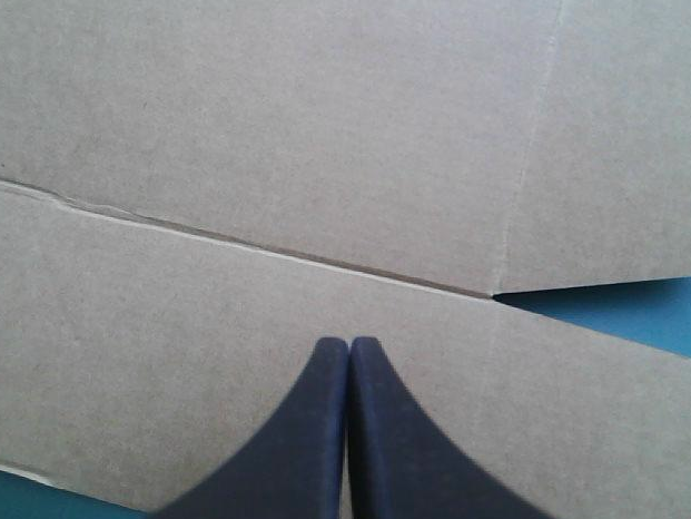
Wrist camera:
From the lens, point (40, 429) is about 0.202 meters away.
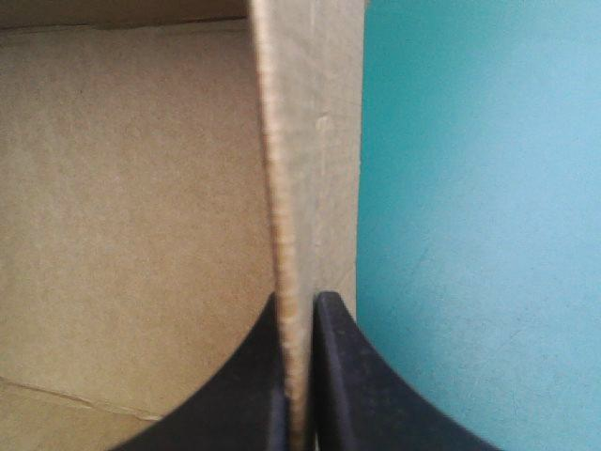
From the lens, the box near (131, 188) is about 0.187 meters away.
